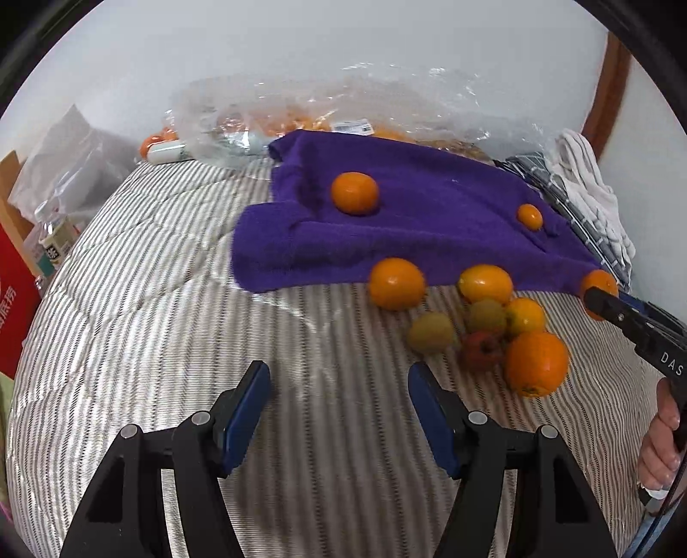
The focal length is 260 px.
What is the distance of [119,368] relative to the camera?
10.7 cm

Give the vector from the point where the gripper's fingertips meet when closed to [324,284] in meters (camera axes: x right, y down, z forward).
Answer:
(-0.010, -0.043, 0.034)

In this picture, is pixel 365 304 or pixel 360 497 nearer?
pixel 360 497

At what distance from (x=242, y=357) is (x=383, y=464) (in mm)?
87

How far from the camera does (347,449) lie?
0.10 meters

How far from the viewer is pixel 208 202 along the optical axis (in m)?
0.21

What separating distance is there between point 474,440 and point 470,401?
0.233 feet

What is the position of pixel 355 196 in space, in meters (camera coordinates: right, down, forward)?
(0.011, -0.078, 0.193)

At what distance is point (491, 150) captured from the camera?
375mm

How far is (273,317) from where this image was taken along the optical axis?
0.14 metres

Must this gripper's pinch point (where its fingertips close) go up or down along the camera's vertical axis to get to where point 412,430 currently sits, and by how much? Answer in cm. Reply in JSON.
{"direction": "down", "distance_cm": 3.0}

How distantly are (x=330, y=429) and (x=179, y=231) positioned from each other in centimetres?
18.7

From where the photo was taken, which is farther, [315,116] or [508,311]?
[315,116]

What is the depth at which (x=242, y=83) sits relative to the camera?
0.855 ft

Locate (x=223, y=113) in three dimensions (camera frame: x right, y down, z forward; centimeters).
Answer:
(-15.3, -24.0, 25.9)

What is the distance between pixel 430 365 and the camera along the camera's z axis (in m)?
0.14

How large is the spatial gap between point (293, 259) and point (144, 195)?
22.4cm

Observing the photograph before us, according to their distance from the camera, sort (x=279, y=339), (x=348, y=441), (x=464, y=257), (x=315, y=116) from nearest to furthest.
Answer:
(x=348, y=441)
(x=279, y=339)
(x=464, y=257)
(x=315, y=116)

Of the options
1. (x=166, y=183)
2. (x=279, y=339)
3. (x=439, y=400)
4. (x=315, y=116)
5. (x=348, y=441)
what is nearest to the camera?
(x=439, y=400)

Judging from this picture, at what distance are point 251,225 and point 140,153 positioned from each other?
0.33 meters

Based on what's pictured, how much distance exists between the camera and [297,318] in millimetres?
147

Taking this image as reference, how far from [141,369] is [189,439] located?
0.08 metres

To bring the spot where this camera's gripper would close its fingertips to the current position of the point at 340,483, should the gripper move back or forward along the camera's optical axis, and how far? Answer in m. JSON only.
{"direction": "back", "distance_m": 0.037}

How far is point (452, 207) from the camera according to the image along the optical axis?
0.825 feet

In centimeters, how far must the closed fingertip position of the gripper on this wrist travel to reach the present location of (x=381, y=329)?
3.5

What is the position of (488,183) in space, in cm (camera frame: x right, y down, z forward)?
(20.9, -16.0, 30.6)

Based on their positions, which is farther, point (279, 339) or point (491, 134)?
point (491, 134)
